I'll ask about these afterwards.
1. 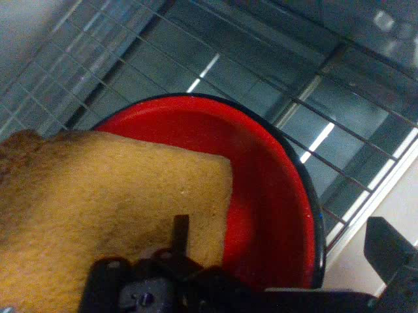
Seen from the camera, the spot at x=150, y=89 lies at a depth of 40.4cm.
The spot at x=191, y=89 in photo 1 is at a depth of 38.6cm.
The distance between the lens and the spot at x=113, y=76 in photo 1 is 42.2cm.
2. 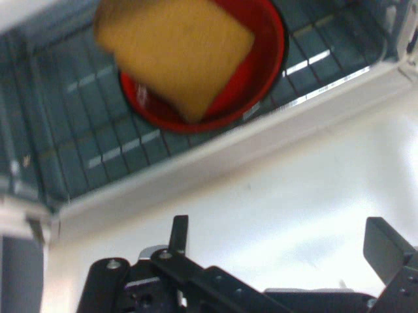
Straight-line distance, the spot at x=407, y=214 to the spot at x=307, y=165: 10.2cm.
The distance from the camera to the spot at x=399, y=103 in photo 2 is 40.4cm.
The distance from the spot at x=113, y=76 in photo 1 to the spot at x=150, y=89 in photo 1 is 4.8cm.
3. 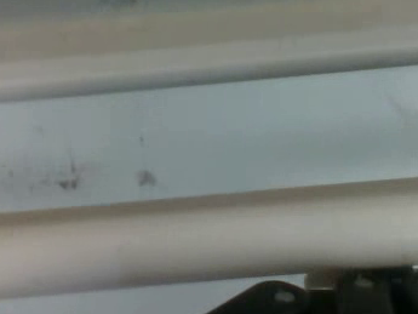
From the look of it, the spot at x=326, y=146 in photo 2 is 41.1cm from the camera.
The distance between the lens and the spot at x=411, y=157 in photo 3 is 33.2cm.
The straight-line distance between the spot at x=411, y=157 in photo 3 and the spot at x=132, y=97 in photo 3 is 13.2cm.
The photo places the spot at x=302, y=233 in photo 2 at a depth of 39.6cm.
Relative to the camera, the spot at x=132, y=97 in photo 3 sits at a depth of 34.6cm.
